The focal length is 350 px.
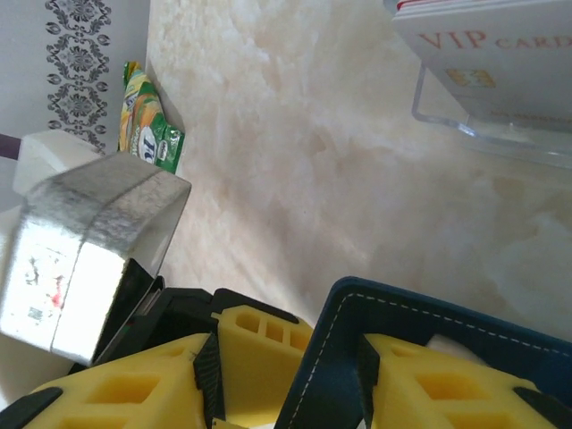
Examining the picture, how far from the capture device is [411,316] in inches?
3.36

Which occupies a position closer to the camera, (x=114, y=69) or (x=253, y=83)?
(x=253, y=83)

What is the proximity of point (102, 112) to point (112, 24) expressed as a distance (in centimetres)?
11.6

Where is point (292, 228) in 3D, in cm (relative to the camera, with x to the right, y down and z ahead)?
(0.4, 0.6, 20.7)

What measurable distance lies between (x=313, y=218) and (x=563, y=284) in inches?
4.47

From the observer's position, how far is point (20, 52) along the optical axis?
0.424 m

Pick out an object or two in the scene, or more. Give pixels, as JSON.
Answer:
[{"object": "clear tray", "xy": [483, 134]}]

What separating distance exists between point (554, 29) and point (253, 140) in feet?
0.625

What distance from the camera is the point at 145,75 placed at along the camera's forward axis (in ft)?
1.346

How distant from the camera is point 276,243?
0.729 feet

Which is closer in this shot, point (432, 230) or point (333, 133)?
point (432, 230)

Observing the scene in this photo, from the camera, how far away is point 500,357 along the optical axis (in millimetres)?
91

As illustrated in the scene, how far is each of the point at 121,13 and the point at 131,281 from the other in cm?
48.9

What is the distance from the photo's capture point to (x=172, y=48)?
364 mm

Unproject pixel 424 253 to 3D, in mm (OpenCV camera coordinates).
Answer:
(54, 14, 138)

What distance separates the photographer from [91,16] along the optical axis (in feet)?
1.466

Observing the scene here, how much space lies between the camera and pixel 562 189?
0.101 m
